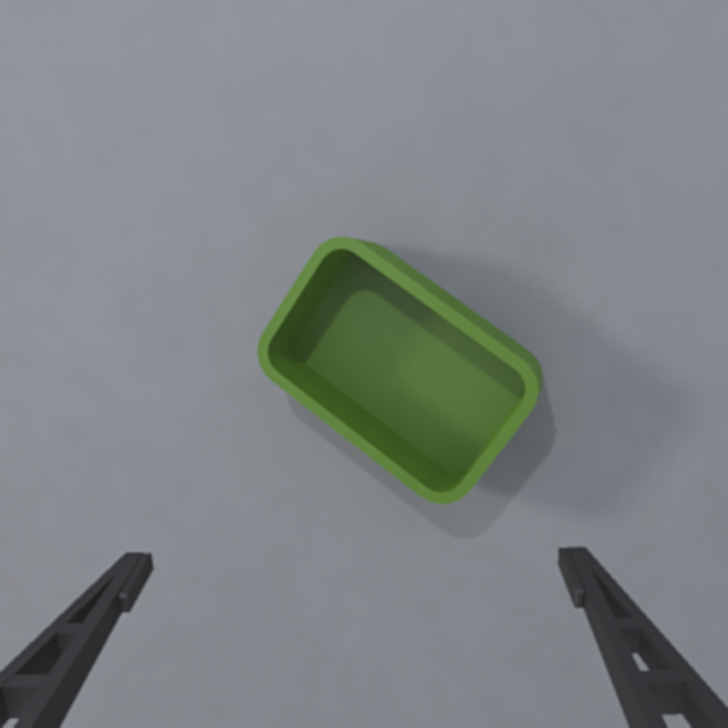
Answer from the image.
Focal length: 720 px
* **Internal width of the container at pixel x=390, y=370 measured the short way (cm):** 5.9
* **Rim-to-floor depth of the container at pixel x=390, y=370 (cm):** 3.2
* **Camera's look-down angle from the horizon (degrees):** 72
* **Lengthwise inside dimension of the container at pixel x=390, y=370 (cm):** 9.7
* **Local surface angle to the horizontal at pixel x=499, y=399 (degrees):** 0
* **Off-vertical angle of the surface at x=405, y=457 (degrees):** 0
